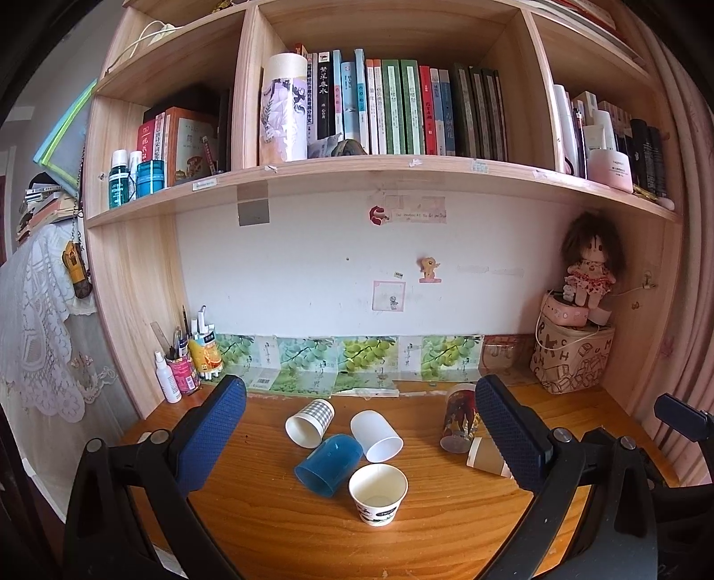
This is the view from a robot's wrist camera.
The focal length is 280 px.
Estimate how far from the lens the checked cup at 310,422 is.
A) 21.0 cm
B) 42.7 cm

B) 42.7 cm

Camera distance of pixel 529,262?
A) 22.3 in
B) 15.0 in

A) 22.3 in

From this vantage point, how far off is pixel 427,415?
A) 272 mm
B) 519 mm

B) 519 mm

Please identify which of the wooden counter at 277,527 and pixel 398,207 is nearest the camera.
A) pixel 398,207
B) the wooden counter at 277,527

B) the wooden counter at 277,527

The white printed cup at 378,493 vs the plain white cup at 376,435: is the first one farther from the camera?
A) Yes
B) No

B) No

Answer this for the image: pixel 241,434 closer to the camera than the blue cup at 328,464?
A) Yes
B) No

B) No

